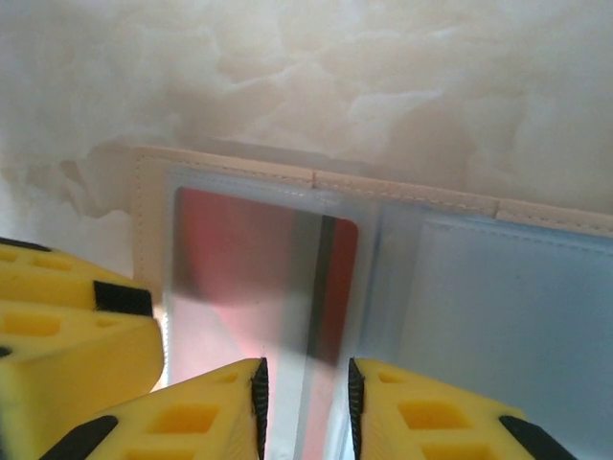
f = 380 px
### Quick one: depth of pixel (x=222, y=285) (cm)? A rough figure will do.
11 centimetres

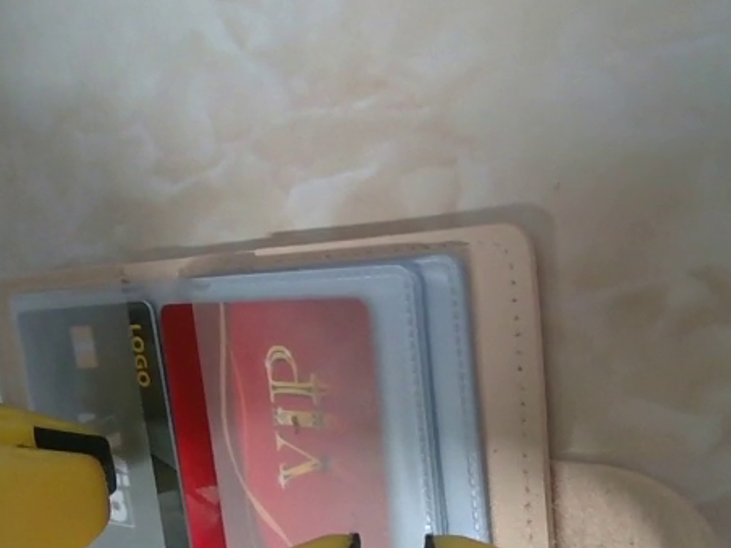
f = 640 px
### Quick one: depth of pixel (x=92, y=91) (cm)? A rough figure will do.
16 centimetres

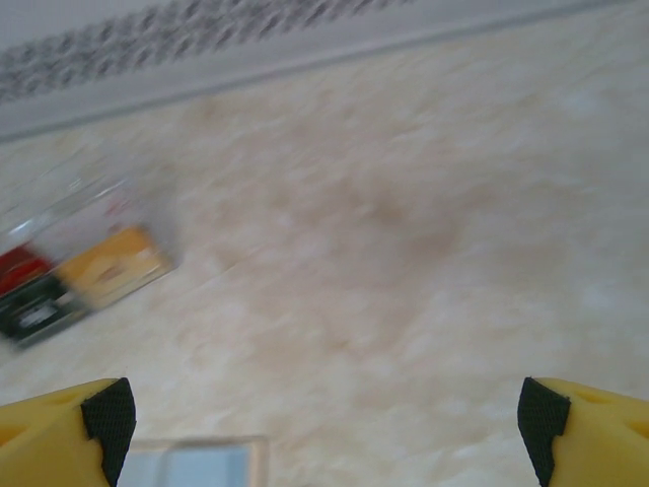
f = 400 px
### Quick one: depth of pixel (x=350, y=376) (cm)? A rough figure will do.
32 centimetres

